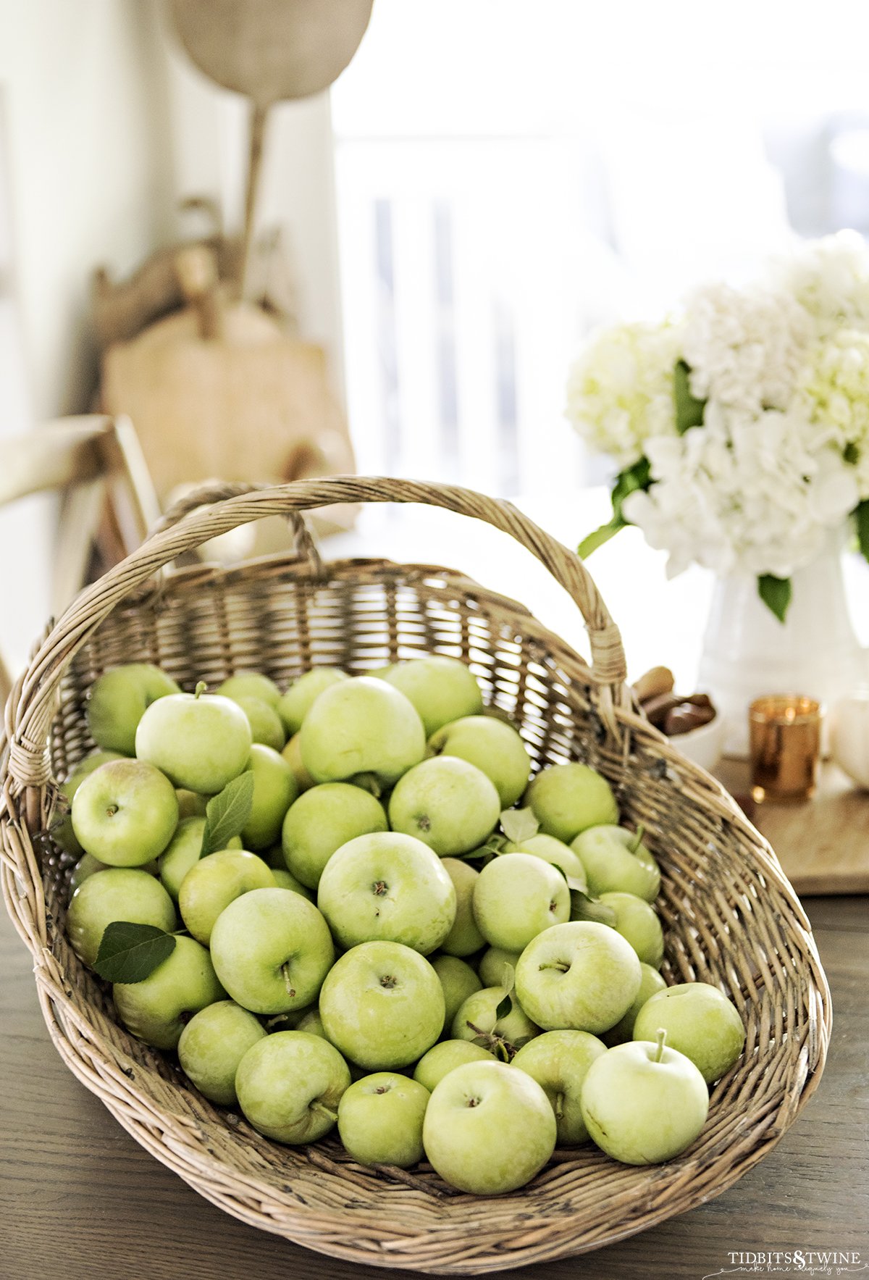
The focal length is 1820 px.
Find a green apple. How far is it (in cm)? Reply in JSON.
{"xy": [387, 892], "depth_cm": 94.7}
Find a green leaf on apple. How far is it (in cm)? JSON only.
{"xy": [227, 813], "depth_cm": 97.2}
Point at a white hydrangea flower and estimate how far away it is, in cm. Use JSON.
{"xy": [625, 390], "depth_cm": 127.7}
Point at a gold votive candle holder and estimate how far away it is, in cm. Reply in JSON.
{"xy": [783, 747], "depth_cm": 124.7}
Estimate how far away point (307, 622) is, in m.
1.241
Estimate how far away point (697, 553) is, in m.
1.269
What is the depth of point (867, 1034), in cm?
98.7
